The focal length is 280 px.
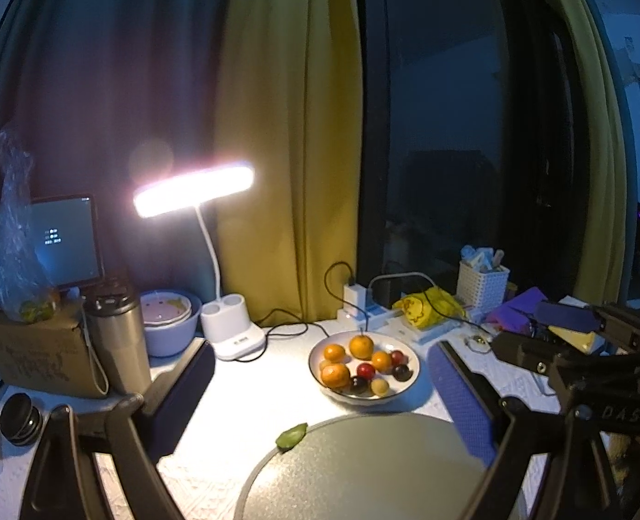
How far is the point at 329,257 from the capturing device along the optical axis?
556 mm

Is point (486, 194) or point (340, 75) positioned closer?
point (340, 75)

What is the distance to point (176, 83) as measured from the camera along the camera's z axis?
0.335 meters

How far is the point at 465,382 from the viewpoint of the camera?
0.080m

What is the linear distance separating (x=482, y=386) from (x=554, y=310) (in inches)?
5.97

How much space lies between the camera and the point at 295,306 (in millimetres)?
587

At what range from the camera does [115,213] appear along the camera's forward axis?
43.2cm

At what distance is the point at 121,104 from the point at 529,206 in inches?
53.72

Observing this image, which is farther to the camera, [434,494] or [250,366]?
[250,366]

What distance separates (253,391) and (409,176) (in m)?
0.580

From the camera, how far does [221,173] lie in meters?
0.314

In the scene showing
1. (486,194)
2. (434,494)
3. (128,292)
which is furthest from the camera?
(486,194)

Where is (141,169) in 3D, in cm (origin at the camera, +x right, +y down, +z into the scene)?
(-32.3, -16.6, 42.0)

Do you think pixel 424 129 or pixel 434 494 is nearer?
pixel 434 494

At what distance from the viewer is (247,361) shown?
45.4 cm

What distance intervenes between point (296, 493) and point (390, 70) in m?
0.792

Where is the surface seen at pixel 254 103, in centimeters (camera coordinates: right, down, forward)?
(-10.4, -25.2, 39.4)

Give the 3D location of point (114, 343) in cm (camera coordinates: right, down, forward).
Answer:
(-27.4, 10.8, 29.0)

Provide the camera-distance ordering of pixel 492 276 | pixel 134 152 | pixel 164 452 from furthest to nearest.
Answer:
1. pixel 492 276
2. pixel 134 152
3. pixel 164 452

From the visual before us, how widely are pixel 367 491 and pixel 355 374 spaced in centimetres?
20.9

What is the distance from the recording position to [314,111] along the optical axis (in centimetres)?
43.9

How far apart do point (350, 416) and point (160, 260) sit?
1.476ft

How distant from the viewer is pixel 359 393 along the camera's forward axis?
374 mm
